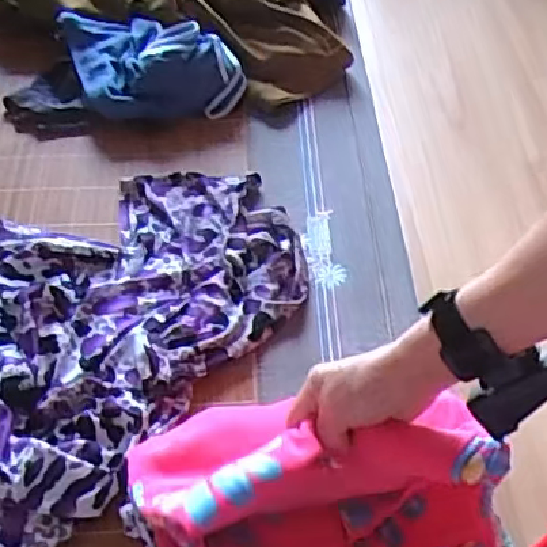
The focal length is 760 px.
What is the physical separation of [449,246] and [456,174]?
0.18 m

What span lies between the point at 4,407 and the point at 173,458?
7.95 inches

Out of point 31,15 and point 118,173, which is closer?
point 118,173

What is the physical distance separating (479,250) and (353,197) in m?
1.06

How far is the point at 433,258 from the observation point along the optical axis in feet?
6.15

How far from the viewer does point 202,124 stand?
3.303 feet

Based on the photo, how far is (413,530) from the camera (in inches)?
22.10

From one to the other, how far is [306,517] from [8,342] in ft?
1.22

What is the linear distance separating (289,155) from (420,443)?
0.51 meters

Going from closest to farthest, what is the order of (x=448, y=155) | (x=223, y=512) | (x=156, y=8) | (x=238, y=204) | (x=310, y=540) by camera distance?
(x=223, y=512)
(x=310, y=540)
(x=238, y=204)
(x=156, y=8)
(x=448, y=155)

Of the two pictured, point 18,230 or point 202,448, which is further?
point 18,230

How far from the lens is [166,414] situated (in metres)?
0.71

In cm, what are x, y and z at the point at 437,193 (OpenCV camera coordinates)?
(39.9, -19.4, 183.9)

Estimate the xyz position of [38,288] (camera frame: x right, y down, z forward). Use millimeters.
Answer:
(-245, 16, 789)

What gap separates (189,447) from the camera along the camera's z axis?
23.27 inches

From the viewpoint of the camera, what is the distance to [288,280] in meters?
0.81

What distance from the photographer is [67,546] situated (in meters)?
0.63

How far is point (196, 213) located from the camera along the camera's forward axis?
0.88 metres

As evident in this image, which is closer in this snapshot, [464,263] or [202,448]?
[202,448]

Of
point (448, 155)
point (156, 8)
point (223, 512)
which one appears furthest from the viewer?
point (448, 155)

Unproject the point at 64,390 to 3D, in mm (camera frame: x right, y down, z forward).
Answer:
(-193, 108, 699)

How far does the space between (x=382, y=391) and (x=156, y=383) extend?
272 mm

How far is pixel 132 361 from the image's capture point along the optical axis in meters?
0.73
